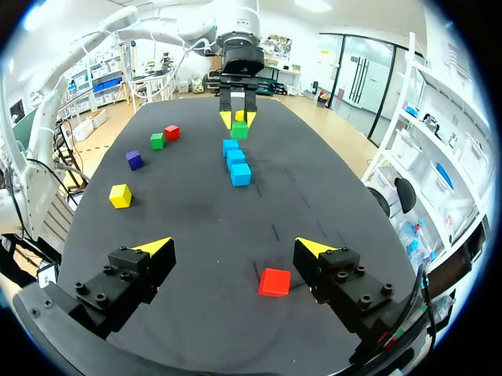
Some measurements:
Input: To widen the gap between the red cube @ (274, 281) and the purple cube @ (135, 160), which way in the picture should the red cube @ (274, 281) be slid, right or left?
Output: right
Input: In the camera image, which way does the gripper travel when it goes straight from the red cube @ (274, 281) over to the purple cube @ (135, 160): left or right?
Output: left
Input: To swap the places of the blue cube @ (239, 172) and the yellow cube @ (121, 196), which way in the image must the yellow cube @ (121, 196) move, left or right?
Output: right
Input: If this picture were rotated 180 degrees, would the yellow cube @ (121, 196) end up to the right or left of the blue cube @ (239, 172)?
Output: right
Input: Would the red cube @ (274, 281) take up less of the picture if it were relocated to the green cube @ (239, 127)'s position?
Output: yes
